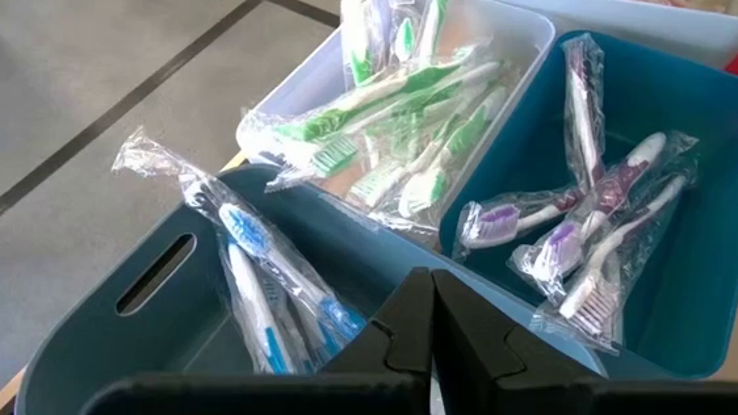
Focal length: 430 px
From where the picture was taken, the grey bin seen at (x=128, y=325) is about 204 mm away.
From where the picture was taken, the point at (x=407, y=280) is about 97 mm away.
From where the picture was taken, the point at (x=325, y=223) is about 216 mm away.
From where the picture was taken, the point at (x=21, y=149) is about 1573 mm away.
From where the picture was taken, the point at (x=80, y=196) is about 1429 mm away.
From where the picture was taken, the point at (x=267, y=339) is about 203 mm away.
